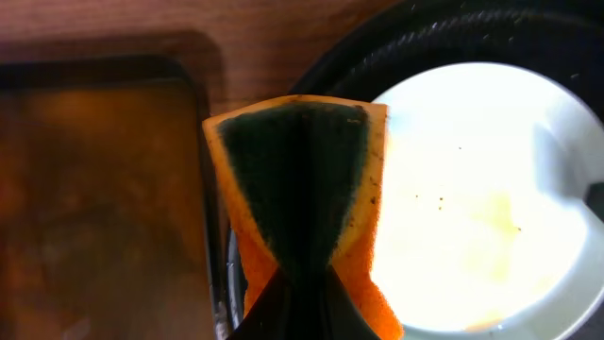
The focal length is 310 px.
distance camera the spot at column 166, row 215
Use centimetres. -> 20.5 cm
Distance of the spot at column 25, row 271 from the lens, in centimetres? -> 20.9 cm
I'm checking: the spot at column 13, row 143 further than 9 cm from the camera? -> yes
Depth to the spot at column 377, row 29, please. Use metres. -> 0.182 m
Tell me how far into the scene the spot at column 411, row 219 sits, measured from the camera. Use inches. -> 7.9 in
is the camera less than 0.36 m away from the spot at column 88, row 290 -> yes
